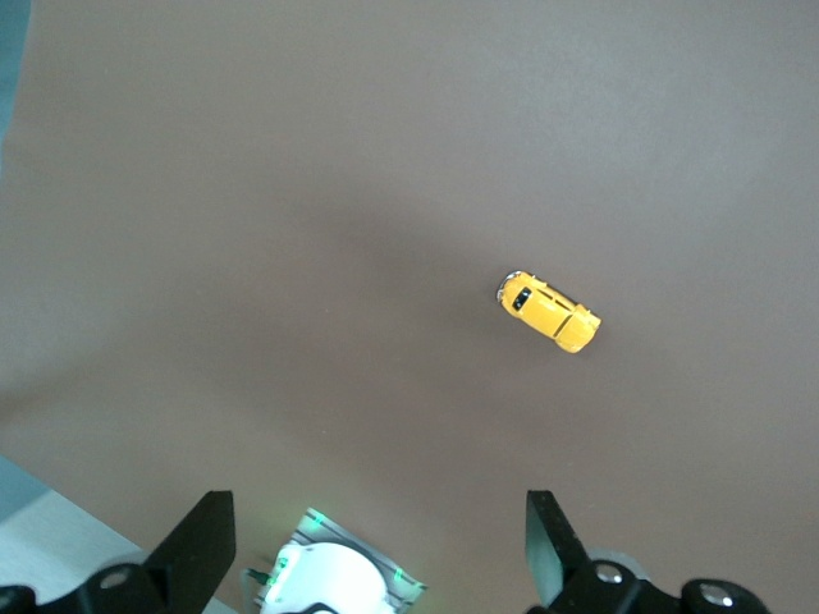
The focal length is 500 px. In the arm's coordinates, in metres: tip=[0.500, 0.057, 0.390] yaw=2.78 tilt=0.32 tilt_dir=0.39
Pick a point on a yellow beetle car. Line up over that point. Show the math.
Yellow beetle car: at (527, 297)
Spot straight below the gripper: (490, 259)
Gap right in the image: about 0.041 m
Gap up in the image: about -0.030 m
Image right, in the arm's axes = (cos(yaw), sin(yaw)) = (cos(2.78), sin(2.78)) = (-0.935, 0.354)
Image up, in the arm's axes = (-sin(yaw), cos(yaw)) = (-0.354, -0.935)
Move = gap right * image right + gap up * image up = 0.041 * (-0.935, 0.354) + (-0.030) * (-0.354, -0.935) = (-0.028, 0.043) m
Target = tip + move = (0.500, 0.057) + (-0.028, 0.043) = (0.472, 0.100) m
Distance to move = sqrt((-0.028)^2 + 0.043^2) = 0.051 m
Lined up before moving (within 0.02 m)? 0.051 >= 0.02, so no
